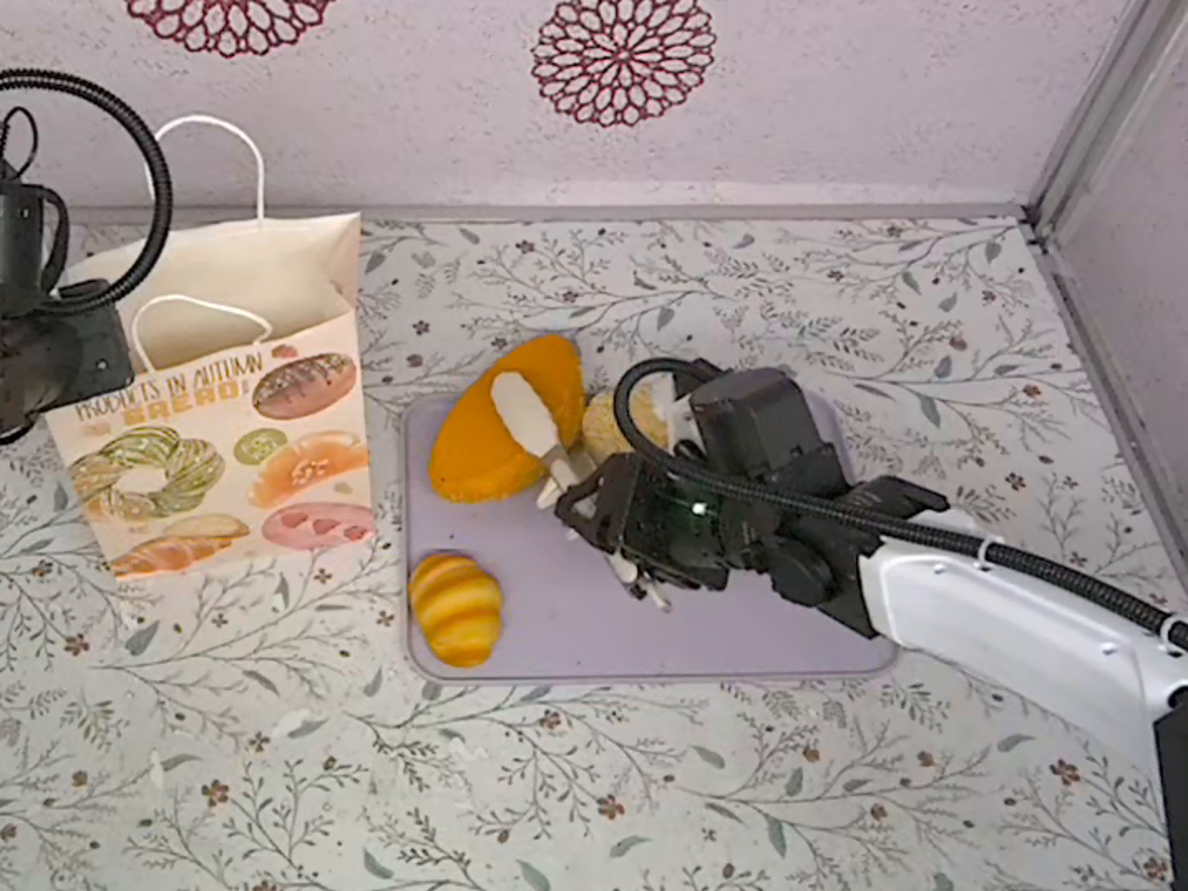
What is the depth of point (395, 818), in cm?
86.8
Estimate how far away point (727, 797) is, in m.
0.879
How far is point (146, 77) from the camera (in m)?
1.154
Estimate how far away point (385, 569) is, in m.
0.994
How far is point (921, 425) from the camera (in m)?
1.080
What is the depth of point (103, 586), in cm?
98.2
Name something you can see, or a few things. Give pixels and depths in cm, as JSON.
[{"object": "small striped croissant bun", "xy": [457, 599], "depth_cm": 92.9}]
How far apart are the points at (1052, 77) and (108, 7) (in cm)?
88.0
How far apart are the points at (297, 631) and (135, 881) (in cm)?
21.0
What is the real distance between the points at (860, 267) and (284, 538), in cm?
62.2
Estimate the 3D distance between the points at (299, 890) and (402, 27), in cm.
71.8
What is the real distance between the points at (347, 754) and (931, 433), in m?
0.575
